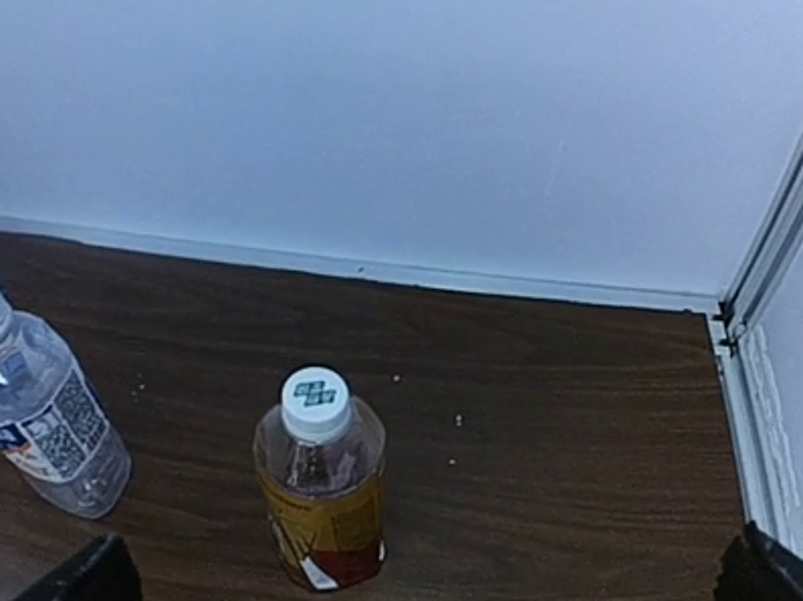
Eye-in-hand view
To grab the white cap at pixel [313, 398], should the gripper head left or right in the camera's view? Left.
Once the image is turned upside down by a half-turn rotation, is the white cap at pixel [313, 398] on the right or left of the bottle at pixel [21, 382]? Left.
